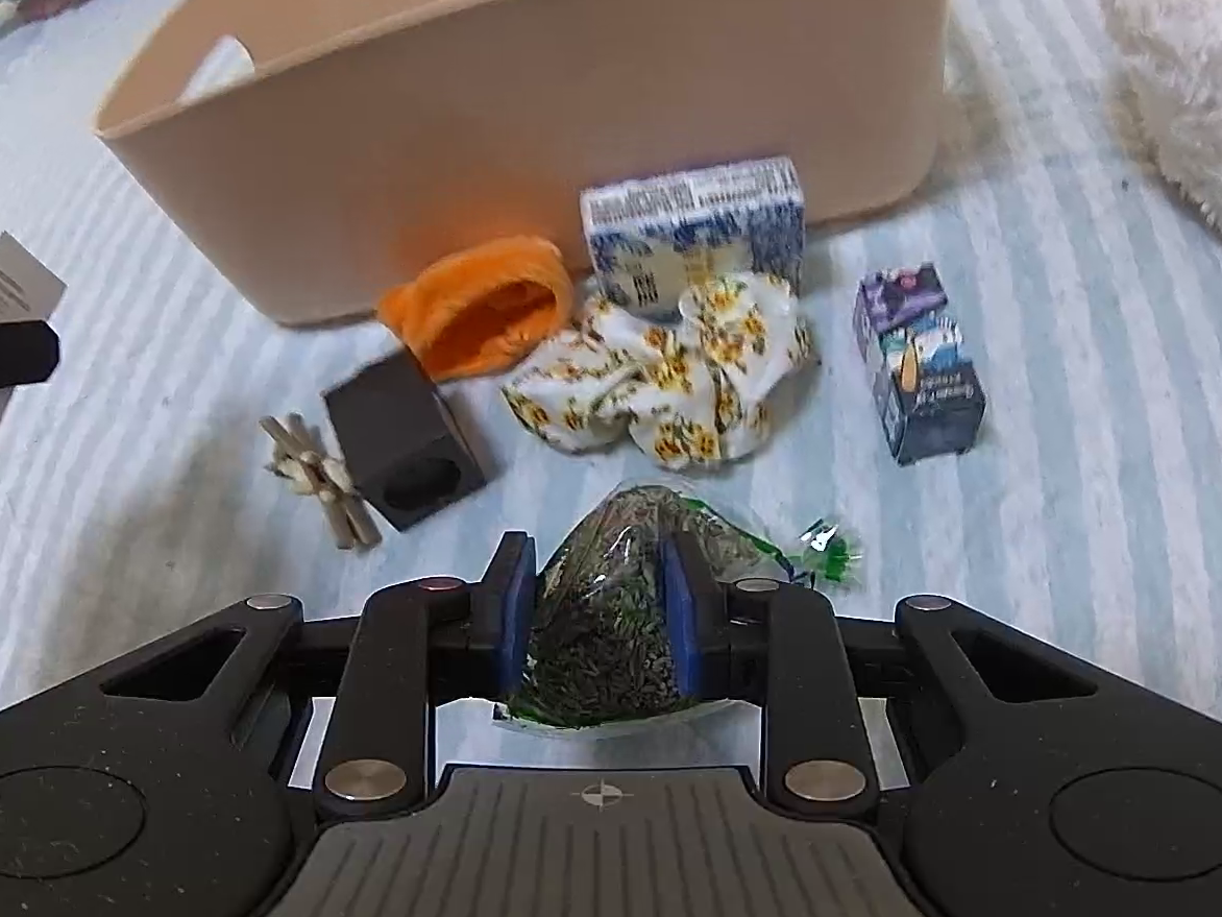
Of the dark cube @ (402, 440) and the orange pouch @ (486, 320), the camera is farther from the orange pouch.
To fit around the dark cube @ (402, 440), the fingers should spread 0.035 m.
From the viewpoint of this photo, the blue patterned carton @ (694, 242) is 0.222 m away.
The yellow-flowered scrunchie @ (668, 378) has a depth from the camera of 0.205 m.
The depth of the small purple carton @ (919, 372) is 0.196 m.
